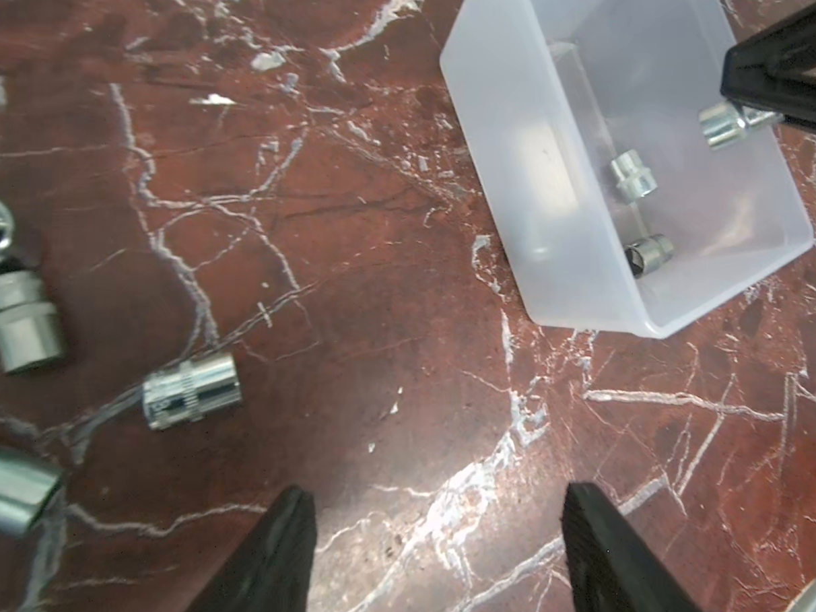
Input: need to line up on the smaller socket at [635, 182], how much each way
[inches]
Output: right: 4.0 in; up: 0.4 in
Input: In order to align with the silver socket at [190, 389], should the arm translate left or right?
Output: left
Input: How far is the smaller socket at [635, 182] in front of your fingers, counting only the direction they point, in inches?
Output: 6.3 in
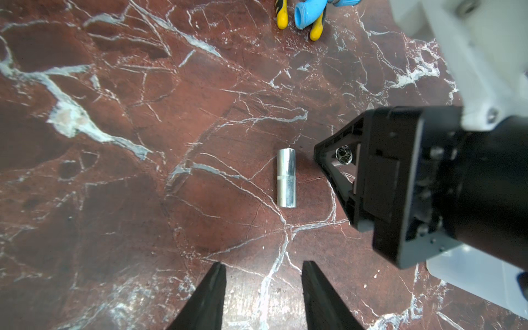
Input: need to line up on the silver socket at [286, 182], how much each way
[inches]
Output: right: 0.8 in; up: 0.2 in
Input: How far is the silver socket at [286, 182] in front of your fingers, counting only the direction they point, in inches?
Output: 2.8 in
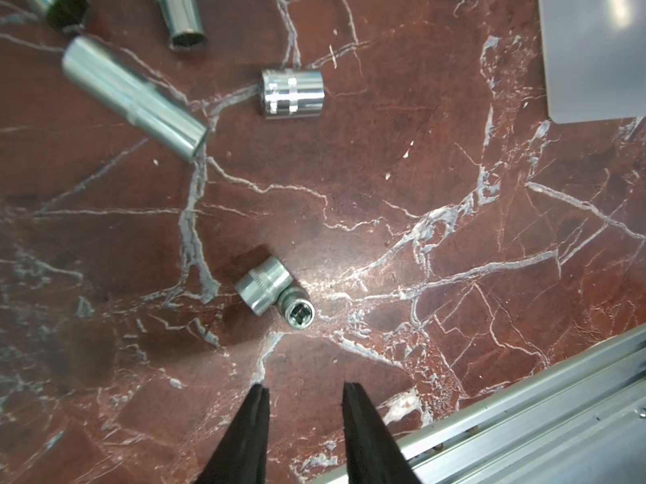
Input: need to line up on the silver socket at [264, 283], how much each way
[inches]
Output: left: 0.7 in; up: 0.7 in
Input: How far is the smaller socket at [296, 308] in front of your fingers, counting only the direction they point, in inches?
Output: 1.3 in
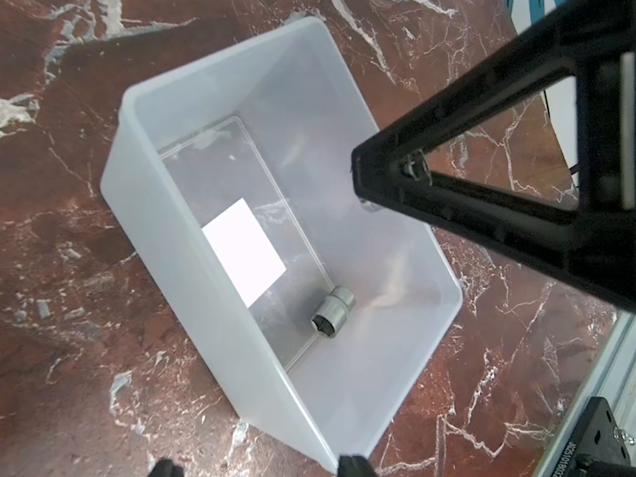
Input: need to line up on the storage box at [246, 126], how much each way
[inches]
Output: left: 0.3 in; up: 1.2 in
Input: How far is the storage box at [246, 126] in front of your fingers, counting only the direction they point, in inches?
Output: 7.1 in
